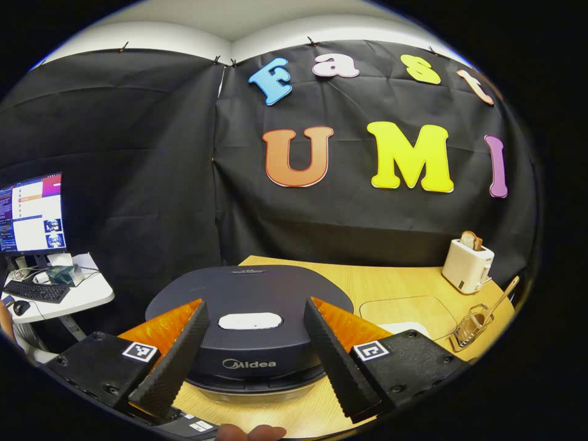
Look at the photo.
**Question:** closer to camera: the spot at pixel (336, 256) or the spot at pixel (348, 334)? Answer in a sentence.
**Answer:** It looks like the spot at pixel (348, 334) is nearer.

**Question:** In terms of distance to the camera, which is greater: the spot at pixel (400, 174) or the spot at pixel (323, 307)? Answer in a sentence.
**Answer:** It would be the spot at pixel (400, 174).

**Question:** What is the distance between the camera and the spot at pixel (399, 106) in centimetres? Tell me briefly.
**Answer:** Approximately 54.9cm.

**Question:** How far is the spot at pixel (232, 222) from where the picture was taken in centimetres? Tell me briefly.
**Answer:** Somewhere near 87.9cm.

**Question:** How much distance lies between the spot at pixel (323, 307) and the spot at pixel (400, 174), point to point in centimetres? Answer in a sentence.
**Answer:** That's roughly 66.1cm.

